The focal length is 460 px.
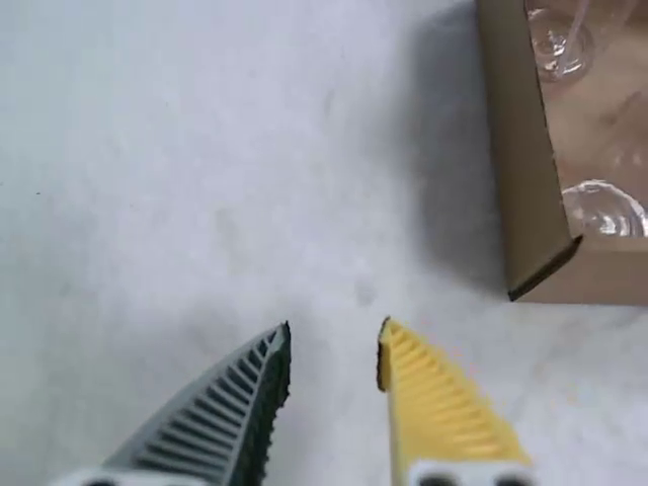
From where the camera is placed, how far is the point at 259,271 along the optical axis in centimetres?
16.7

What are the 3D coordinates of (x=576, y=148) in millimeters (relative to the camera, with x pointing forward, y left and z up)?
(173, -98, 34)

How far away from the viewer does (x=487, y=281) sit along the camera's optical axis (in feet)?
0.55

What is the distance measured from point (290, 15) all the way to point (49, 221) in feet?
0.41

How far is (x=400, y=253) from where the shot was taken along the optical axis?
169 mm

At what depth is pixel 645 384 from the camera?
15.6cm

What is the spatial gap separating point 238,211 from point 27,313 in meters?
0.08

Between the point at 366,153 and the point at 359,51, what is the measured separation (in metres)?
0.04

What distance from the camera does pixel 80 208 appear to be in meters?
0.17

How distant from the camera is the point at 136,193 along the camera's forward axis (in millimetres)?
174

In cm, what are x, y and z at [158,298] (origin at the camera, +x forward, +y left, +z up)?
(16.3, 5.5, -2.1)

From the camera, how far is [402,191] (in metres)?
0.17

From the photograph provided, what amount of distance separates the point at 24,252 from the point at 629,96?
0.24 metres

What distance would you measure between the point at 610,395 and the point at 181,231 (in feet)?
0.52

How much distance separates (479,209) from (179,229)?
11.2 cm

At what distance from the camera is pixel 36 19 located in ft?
0.64

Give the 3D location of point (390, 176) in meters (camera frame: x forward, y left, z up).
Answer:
(0.175, -0.029, 0.024)

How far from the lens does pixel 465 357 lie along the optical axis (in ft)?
0.52
